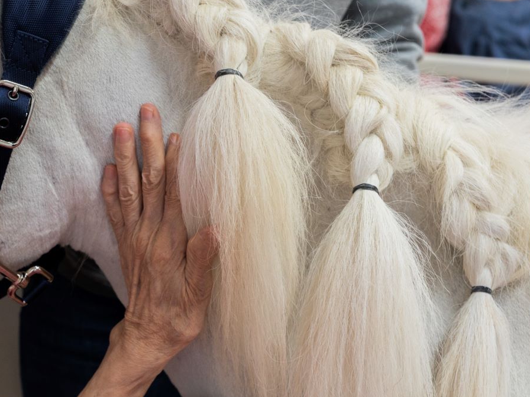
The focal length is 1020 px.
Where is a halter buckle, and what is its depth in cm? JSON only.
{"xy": [12, 96], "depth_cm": 73.7}
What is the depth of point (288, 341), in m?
0.753
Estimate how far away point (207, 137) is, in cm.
71.9
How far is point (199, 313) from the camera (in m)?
0.775
